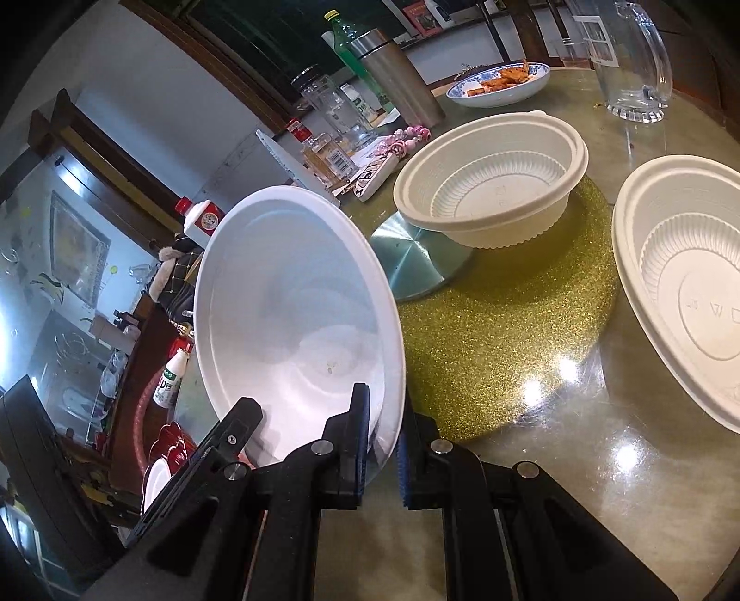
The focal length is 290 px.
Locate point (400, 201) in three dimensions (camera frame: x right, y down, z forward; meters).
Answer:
(0.016, -0.081, 0.187)

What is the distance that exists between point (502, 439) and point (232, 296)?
0.620ft

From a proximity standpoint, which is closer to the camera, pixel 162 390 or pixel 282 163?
pixel 282 163

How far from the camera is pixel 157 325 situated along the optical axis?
1.089m

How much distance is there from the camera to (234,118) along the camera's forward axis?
1.177m

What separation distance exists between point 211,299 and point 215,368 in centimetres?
4.6

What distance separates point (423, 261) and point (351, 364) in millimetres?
105

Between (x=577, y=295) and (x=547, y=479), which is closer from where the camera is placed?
(x=547, y=479)

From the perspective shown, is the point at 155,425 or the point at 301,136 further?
the point at 155,425

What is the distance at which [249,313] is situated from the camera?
17.4 cm

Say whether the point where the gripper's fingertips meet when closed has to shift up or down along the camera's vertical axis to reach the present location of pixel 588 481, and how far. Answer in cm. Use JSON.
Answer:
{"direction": "down", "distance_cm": 5.1}

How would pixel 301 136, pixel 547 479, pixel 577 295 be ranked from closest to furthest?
1. pixel 547 479
2. pixel 577 295
3. pixel 301 136

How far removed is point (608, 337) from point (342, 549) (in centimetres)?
23.0

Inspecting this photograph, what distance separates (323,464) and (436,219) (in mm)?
135

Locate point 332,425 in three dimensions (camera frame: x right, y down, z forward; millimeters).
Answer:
(-16, 38, 94)

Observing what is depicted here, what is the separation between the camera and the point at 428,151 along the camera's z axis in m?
0.216

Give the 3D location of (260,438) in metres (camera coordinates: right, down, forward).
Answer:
(-0.074, 0.075, 0.157)

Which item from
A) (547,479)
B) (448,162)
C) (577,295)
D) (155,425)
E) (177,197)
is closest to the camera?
(547,479)

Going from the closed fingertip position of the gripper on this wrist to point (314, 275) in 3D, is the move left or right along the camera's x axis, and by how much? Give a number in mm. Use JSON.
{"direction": "left", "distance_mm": 38}

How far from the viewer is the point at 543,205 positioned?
12.0 cm

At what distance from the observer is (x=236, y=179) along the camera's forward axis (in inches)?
59.08

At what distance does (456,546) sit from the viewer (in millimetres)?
44

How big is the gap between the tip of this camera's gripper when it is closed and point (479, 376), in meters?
0.063

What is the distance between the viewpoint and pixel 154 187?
119.2 centimetres

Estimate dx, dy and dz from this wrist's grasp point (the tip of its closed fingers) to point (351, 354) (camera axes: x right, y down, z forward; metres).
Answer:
(-0.016, -0.016, 0.032)

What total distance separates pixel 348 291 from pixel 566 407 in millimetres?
141

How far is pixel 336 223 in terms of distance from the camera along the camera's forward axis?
9.4 centimetres
